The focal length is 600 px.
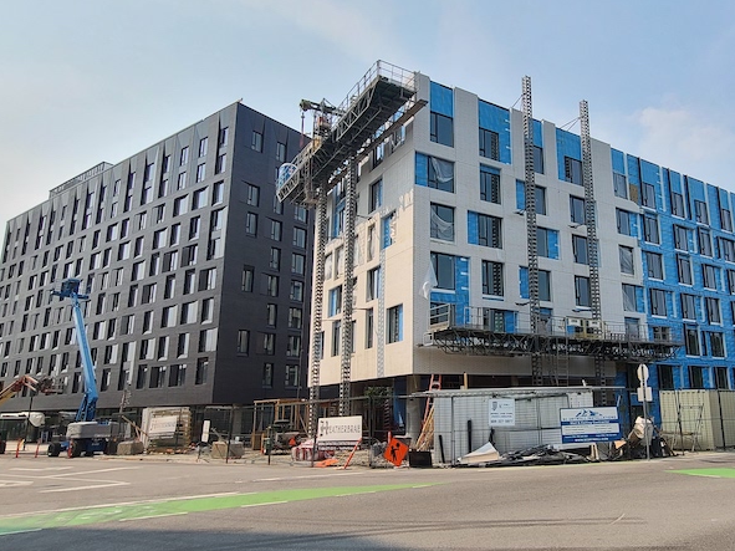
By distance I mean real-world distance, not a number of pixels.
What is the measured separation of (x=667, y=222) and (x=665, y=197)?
84.4 inches

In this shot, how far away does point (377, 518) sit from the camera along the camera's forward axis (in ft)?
32.4

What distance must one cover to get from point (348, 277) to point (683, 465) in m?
23.9

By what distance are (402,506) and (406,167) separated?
2631 centimetres

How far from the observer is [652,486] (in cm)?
1225

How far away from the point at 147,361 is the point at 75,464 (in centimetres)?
2613

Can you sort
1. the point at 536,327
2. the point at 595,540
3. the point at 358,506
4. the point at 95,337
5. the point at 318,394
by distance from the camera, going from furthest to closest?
the point at 95,337 → the point at 318,394 → the point at 536,327 → the point at 358,506 → the point at 595,540

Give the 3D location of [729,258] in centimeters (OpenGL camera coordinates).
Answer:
(3080, 151, -4650)

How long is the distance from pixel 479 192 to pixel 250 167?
30.2m

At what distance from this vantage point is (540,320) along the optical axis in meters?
34.1

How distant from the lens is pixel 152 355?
59.5 metres

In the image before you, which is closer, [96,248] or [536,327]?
[536,327]

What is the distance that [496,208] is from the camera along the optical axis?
35.8 meters

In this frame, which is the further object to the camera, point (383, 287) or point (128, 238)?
point (128, 238)

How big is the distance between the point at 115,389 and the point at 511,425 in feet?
160

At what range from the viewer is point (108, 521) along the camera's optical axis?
11132 millimetres

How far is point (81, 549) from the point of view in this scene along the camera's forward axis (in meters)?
8.73

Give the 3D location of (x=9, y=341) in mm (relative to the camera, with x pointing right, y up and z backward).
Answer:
(-42370, -8055, -83517)

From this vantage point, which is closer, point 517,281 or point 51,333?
point 517,281

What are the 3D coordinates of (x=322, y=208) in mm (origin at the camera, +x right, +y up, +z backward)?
(-2764, 4727, -43746)

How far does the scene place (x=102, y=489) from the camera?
1732 centimetres

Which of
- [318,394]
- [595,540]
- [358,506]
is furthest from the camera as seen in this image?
[318,394]

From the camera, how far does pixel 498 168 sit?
3658 centimetres
